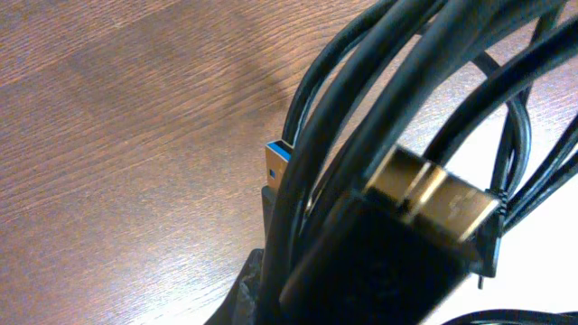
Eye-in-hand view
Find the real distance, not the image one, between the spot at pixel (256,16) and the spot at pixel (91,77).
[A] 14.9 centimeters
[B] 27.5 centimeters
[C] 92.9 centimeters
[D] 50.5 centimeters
[A]
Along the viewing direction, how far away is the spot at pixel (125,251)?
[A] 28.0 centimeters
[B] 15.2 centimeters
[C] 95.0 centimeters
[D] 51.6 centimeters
[A]
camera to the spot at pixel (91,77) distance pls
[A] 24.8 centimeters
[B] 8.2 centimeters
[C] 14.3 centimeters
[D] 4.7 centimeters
[A]
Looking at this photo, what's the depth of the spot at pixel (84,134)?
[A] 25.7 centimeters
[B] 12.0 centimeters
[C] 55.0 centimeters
[A]
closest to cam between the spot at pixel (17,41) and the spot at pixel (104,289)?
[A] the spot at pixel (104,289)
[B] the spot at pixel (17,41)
[B]
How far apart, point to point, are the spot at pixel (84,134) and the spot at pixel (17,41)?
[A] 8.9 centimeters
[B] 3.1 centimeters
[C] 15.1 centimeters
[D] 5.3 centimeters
[A]
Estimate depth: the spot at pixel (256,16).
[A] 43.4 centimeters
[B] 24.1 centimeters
[B]
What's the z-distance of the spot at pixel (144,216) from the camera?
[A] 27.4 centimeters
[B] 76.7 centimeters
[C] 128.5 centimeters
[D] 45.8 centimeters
[A]
